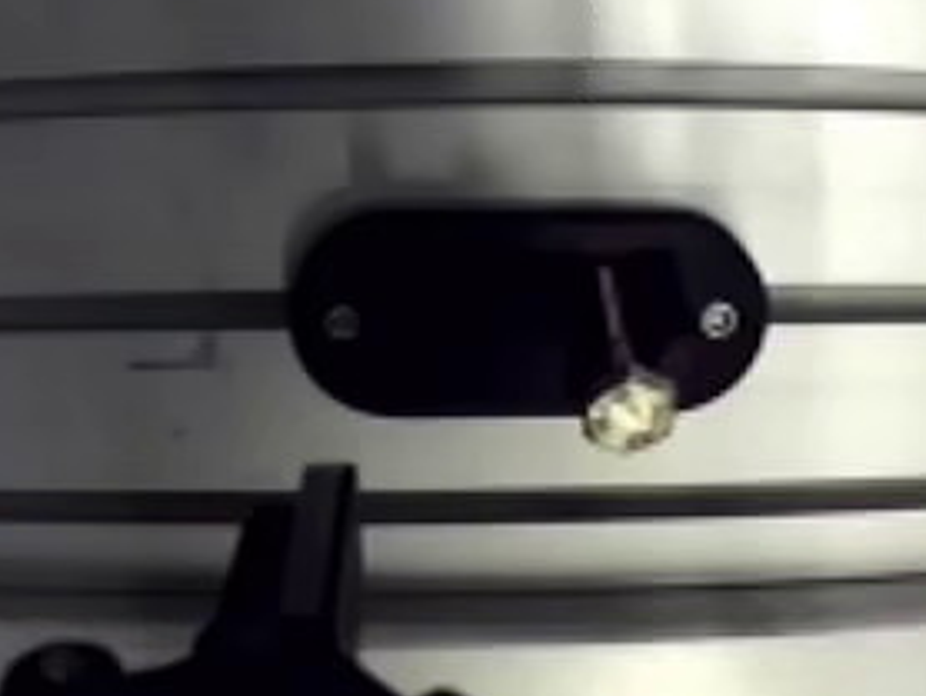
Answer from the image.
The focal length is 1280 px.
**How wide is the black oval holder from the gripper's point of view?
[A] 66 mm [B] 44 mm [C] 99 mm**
B

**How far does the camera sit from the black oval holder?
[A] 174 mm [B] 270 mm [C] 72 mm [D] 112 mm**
B

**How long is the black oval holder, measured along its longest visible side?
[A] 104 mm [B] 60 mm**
A

